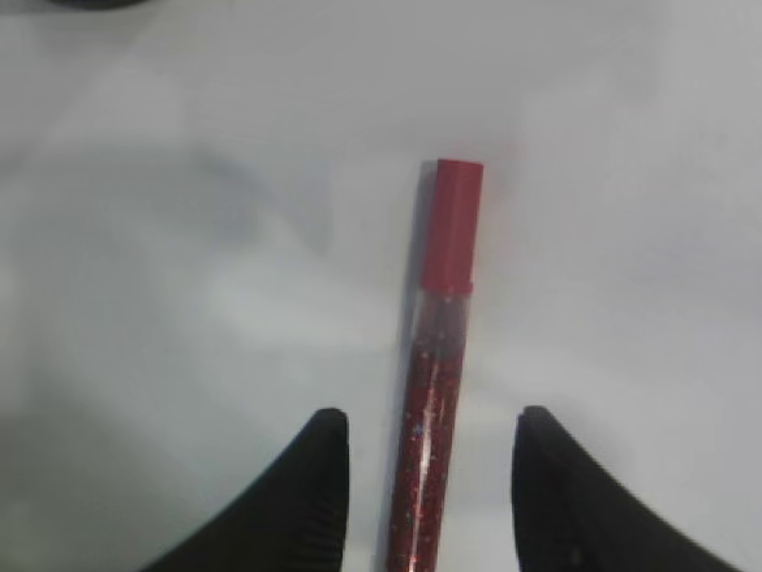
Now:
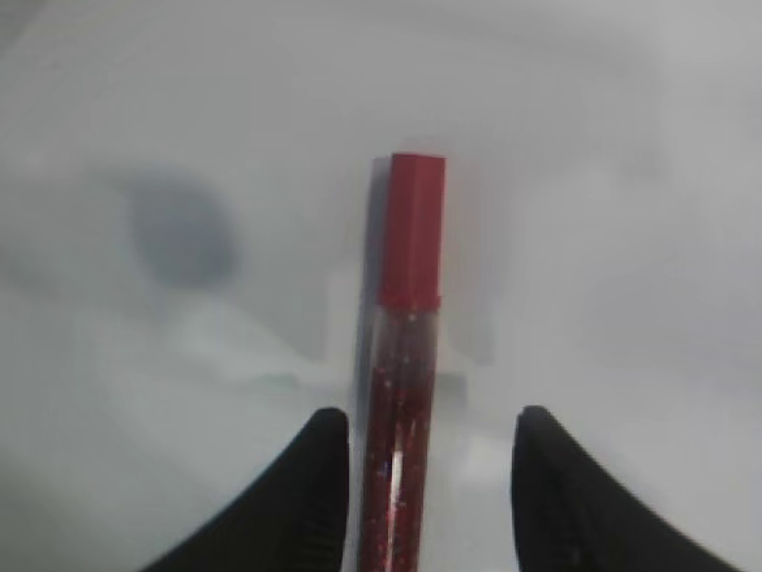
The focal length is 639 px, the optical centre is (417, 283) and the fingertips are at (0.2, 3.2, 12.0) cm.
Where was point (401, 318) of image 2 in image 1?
[439, 300]
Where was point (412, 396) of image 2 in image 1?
[444, 367]
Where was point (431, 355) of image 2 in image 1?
[463, 331]
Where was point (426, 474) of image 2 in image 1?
[454, 433]
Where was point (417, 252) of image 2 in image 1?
[455, 244]
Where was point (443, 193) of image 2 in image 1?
[480, 196]
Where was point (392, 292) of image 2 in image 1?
[432, 278]
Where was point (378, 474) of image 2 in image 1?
[414, 430]
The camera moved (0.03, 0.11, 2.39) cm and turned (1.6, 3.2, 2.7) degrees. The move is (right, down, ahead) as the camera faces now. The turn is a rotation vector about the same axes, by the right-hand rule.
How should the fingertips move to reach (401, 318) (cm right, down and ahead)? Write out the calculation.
In image 1: (439, 300)
Lens distortion: small
Corrected for the turn = (439, 300) rotated by (-1.6, -3.2, -2.7) degrees = (405, 318)
Shift in x = 405 - 401 = 4 px, too small to triangulate
Depth by eye ≈ 13.7 cm
Right of the camera = (x - centre x) · depth / focal length = (401 - 417) · 13.7 / 639 = -0.3 cm
Down from the camera = (y - centre y) · depth / focal length = (318 - 283) · 13.7 / 639 = 0.8 cm
Offset = (right, down, depth) - fingertips = (-0.3, 0.8, 13.7) - (0.2, 3.2, 12.0) = (-0.5, -2.4, 1.7) cm
Is that point where the fingertips would close? no
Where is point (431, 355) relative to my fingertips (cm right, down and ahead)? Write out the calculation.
In image 1: (463, 331)
Lens distortion: small
Corrected for the turn = (463, 331) rotated by (-1.6, -3.2, -2.7) degrees = (430, 347)
Shift in y = 347 - 355 = -8 px, too small to triangulate
Depth by eye ≈ 14.2 cm
Right of the camera = (x - centre x) · depth / focal length = (431 - 417) · 14.2 / 639 = 0.3 cm
Down from the camera = (y - centre y) · depth / focal length = (355 - 283) · 14.2 / 639 = 1.6 cm
Offset = (right, down, depth) - fingertips = (0.3, 1.6, 14.2) - (0.2, 3.2, 12.0) = (0.1, -1.6, 2.2) cm
Is that point where the fingertips would close? no
